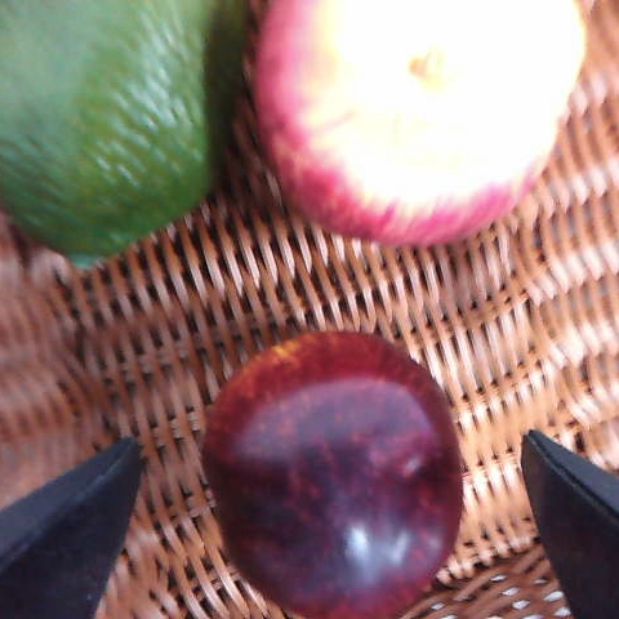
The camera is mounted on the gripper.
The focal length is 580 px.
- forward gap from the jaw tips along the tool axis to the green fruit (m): 0.02
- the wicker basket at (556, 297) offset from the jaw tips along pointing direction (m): 0.06
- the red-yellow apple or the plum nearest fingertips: plum
